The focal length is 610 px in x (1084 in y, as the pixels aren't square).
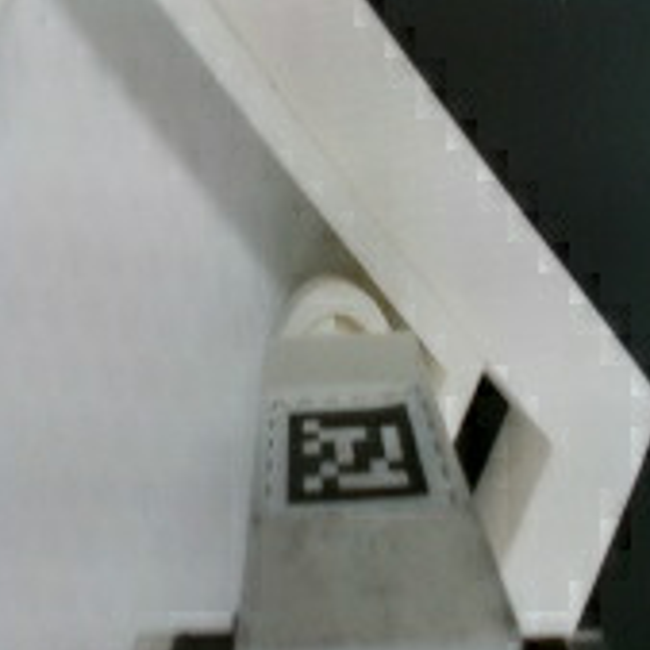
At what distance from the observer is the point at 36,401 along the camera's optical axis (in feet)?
0.539

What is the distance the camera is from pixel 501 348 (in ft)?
0.469

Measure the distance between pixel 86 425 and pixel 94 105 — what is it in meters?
0.048

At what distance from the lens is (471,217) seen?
0.141 metres

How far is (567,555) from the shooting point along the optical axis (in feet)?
0.481

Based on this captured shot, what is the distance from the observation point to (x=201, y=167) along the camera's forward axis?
163 mm

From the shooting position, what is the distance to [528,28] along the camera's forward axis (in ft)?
0.550

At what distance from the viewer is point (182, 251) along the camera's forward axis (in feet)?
0.538

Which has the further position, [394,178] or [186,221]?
[186,221]

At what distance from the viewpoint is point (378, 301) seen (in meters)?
0.157

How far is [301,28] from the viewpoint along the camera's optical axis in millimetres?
136

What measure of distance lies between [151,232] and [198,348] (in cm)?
2.1

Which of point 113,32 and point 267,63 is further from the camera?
point 113,32

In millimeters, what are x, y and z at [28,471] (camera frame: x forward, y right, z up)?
(165, -80, -22)

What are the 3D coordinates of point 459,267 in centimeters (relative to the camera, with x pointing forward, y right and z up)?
(14.1, 3.1, 0.8)

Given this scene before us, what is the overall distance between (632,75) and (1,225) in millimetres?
172

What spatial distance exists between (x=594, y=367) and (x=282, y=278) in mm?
79

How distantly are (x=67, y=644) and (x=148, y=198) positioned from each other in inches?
2.89

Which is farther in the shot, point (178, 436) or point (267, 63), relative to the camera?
point (178, 436)

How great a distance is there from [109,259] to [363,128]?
0.072 m

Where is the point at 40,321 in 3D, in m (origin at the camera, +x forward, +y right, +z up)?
(0.163, -0.076, 0.001)
